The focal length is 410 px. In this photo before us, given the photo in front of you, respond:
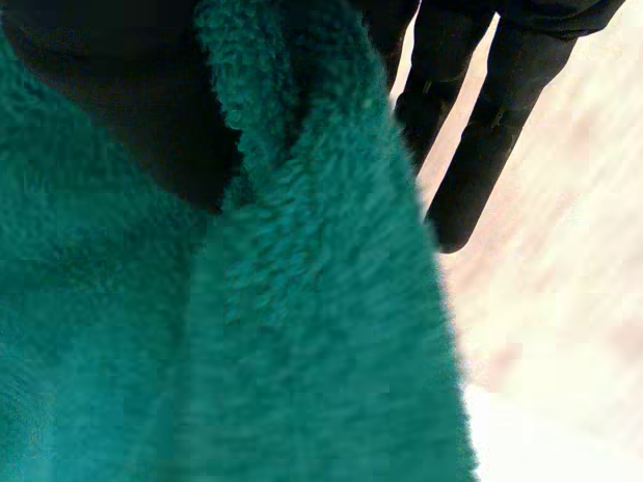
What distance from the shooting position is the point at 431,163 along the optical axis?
0.602 m

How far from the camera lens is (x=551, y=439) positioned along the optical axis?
463mm

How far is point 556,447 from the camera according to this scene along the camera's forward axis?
1.476 feet

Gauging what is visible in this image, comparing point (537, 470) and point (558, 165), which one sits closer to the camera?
point (537, 470)

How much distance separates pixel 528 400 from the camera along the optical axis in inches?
21.90

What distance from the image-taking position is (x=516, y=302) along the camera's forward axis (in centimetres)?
55.8

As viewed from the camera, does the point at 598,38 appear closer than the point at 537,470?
No

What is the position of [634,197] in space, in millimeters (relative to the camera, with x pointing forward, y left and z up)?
(496, -382, 53)

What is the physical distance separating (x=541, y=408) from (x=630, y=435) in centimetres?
9.8

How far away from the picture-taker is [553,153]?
0.532 meters

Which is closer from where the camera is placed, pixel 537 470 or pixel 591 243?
pixel 537 470

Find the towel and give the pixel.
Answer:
[251,338]

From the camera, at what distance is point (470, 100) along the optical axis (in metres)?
0.573

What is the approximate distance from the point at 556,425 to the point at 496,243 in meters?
0.240

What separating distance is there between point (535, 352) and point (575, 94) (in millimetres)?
342

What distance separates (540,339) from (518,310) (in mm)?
46

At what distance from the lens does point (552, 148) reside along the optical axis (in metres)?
0.532

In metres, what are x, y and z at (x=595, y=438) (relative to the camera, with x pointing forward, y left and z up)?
(0.498, -0.336, -0.242)
